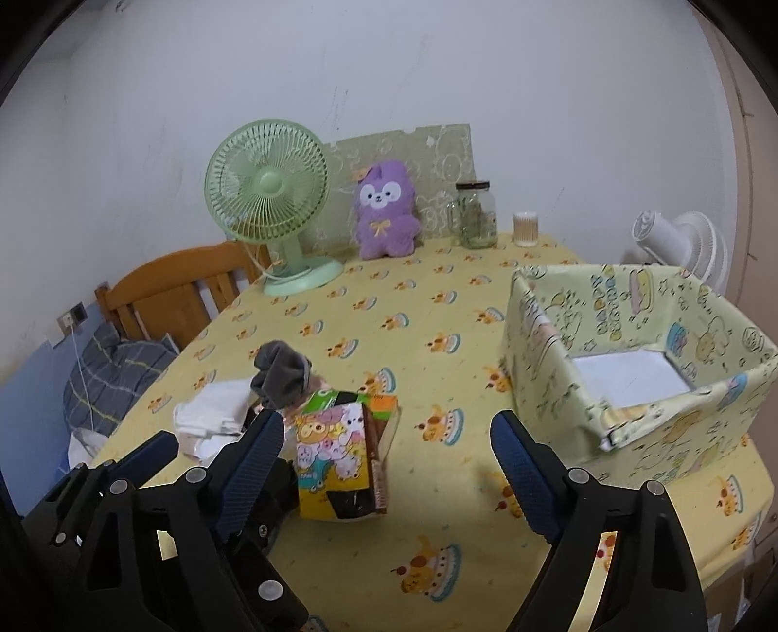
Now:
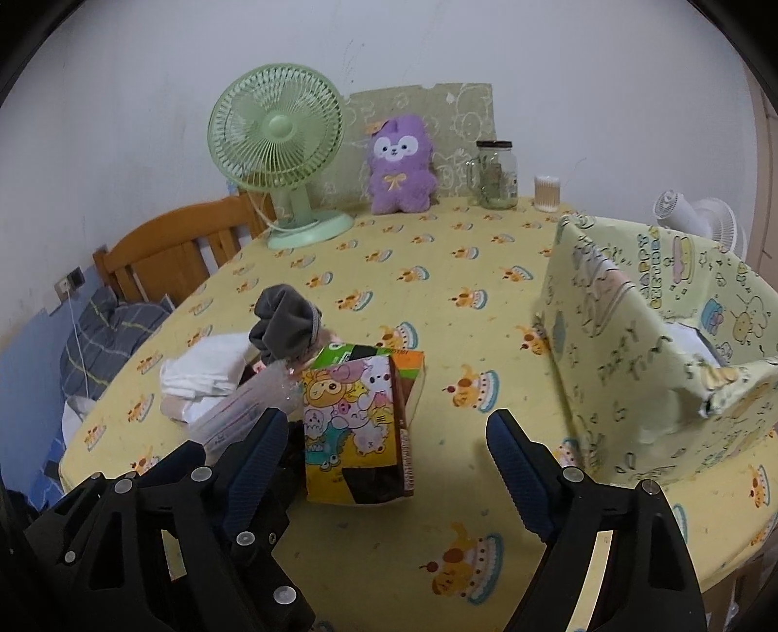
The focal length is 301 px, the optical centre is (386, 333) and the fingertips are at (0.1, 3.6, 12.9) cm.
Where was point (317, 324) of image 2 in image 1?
[307, 374]
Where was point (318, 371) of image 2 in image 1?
[307, 415]
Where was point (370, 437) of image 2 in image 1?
[348, 466]
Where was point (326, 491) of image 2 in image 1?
[314, 509]
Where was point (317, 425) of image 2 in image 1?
[307, 458]
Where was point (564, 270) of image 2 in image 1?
[515, 320]
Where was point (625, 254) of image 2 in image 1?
[579, 296]
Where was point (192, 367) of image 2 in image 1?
[202, 409]
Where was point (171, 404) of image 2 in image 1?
[184, 441]
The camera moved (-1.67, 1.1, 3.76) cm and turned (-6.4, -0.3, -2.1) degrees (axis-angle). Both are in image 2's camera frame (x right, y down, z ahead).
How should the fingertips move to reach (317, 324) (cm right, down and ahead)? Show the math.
In image 1: (307, 374)
Lens distortion: too large to triangulate
Estimated depth ≈ 22.4 cm
Right of the camera = (x - centre x) × depth / focal length = (317 - 386) × 22.4 / 301 = -5.1 cm
Down from the camera = (y - centre y) × depth / focal length = (324 - 333) × 22.4 / 301 = -0.7 cm
From the fingertips = (right, down, depth) - fingertips = (-5.1, -0.7, 22.4) - (0.1, 3.6, 12.9) = (-5.2, -4.3, 9.5) cm
If I closed now, would that point be between the fingertips? no
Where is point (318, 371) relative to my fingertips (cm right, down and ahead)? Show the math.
In image 1: (307, 415)
Lens distortion: too large to triangulate
Estimated depth ≈ 15.6 cm
Right of the camera = (x - centre x) × depth / focal length = (318 - 386) × 15.6 / 301 = -3.5 cm
Down from the camera = (y - centre y) × depth / focal length = (371 - 333) × 15.6 / 301 = 2.0 cm
From the fingertips = (right, down, depth) - fingertips = (-3.5, 2.0, 15.6) - (0.1, 3.6, 12.9) = (-3.6, -1.6, 2.7) cm
If I closed now, would that point be between the fingertips? no
